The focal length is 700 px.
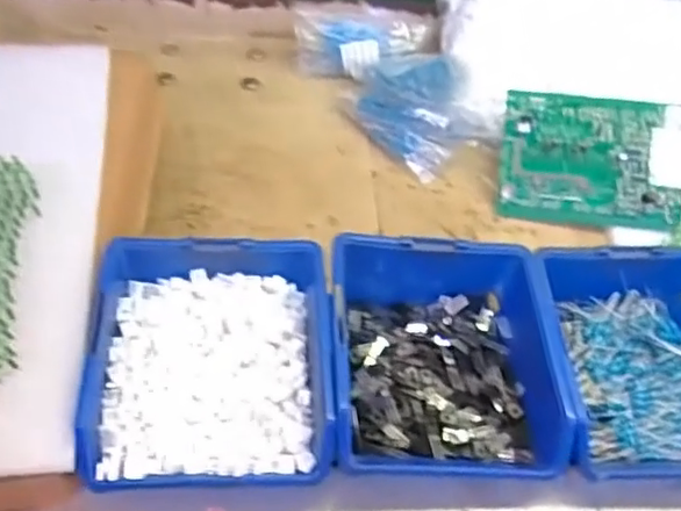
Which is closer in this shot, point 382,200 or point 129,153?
point 129,153

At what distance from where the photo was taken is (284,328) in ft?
1.241

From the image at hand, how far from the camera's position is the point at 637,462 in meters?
0.369

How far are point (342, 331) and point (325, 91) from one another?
0.285 metres

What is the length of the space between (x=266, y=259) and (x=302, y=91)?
0.236 meters

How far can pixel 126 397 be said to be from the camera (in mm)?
342

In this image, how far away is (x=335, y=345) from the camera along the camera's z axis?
0.349 meters

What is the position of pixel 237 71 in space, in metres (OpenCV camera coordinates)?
(-0.087, -0.156, 0.587)

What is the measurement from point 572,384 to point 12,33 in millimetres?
513

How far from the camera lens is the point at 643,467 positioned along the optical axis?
0.366 m

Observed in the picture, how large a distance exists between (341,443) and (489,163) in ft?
0.954

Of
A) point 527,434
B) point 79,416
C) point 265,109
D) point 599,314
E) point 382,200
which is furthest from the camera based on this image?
point 265,109

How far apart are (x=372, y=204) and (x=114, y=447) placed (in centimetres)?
25.3

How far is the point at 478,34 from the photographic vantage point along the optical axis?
1.840 feet

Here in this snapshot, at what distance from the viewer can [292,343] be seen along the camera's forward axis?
37.5cm

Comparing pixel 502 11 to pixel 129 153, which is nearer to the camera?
pixel 129 153

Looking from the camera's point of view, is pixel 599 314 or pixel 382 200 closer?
pixel 599 314

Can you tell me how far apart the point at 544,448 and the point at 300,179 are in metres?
0.259

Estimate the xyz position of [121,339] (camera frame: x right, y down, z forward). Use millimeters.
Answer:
(-113, 44, 360)

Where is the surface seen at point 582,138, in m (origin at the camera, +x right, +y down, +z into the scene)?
(0.178, -0.086, 0.511)

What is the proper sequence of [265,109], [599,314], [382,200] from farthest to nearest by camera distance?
[265,109] → [382,200] → [599,314]

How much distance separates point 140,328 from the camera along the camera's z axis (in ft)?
1.201

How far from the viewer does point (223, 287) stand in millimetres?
390
